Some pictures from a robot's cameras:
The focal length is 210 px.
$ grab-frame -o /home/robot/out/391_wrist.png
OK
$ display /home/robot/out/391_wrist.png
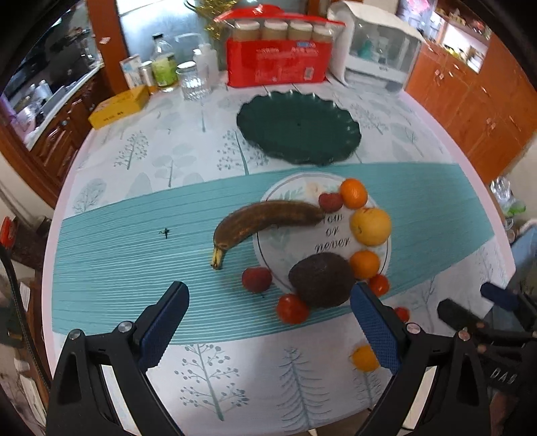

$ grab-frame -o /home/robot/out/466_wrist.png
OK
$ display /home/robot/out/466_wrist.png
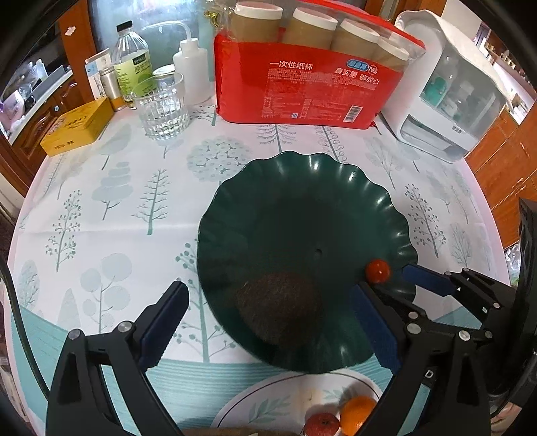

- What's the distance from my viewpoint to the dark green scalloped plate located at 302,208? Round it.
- 23 cm
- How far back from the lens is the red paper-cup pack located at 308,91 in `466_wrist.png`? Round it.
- 24 cm
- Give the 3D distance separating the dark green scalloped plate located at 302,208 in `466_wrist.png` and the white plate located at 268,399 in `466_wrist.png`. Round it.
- 21 cm
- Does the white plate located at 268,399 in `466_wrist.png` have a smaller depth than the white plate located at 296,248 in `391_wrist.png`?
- Yes
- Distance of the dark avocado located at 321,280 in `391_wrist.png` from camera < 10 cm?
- No
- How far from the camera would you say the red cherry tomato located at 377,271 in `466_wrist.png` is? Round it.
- 19 cm
